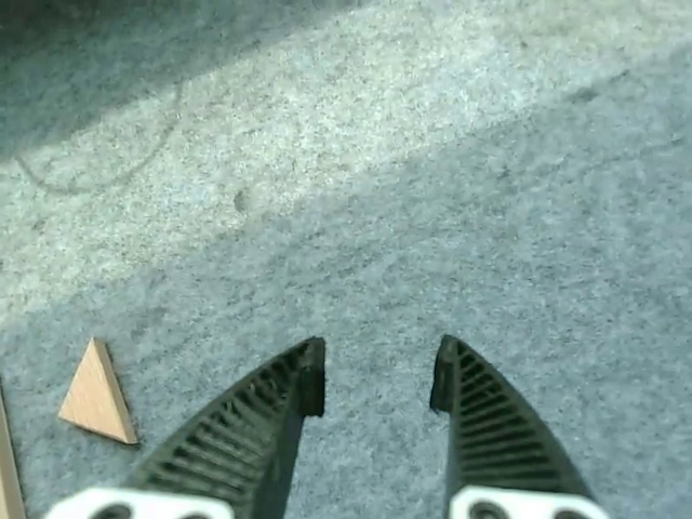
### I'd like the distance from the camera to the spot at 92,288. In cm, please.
21.9

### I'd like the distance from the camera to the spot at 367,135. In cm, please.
22.6

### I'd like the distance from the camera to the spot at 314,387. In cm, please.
11.3

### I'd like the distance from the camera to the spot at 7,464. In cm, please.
19.1

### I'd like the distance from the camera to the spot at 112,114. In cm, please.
25.3

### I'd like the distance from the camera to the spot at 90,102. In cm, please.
25.8

